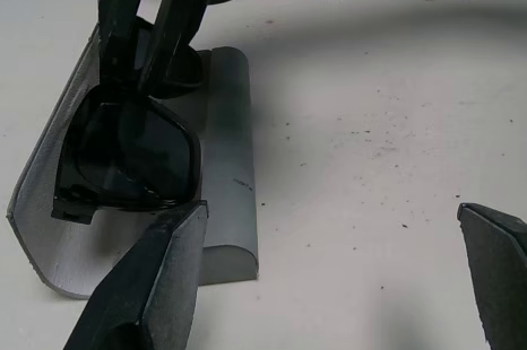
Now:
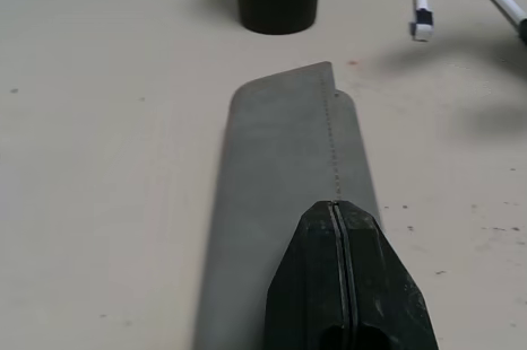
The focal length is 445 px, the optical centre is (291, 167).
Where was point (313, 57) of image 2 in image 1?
[238, 20]
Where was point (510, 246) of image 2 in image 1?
[360, 143]
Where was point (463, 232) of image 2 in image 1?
[326, 136]
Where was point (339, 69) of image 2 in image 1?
[258, 28]
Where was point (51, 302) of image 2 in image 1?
hidden
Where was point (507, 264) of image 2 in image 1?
[353, 155]
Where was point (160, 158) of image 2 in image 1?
hidden
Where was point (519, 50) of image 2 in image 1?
out of view
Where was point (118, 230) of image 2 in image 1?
hidden
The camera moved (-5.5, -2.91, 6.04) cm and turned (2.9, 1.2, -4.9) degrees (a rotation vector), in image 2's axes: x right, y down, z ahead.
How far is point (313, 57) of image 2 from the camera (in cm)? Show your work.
In image 1: (238, 20)
Lens distortion: small
Corrected for the turn = (238, 20) rotated by (-2.9, -1.2, 4.9) degrees = (241, 40)
Parallax in x = 241 - 313 = -72 px
Pixels from centre = 241 - 291 = -50 px
Depth = (focal length * move right - pixels from centre * move ahead) / parallax = (445 * (-5.5) - (-50) * 6.04) / (-72) = (-2447.5 - (-302)) / (-72) = -2145.5 / (-72) = 29.8 cm
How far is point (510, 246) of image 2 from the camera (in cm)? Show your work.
In image 1: (360, 143)
Lens distortion: small
Corrected for the turn = (360, 143) rotated by (-2.9, -1.2, 4.9) degrees = (351, 171)
Parallax in x = 351 - 510 = -159 px
Pixels from centre = 351 - 291 = 60 px
Depth = (focal length * move right - pixels from centre * move ahead) / parallax = (445 * (-5.5) - 60 * 6.04) / (-159) = (-2447.5 - 362.4) / (-159) = -2809.9 / (-159) = 17.7 cm
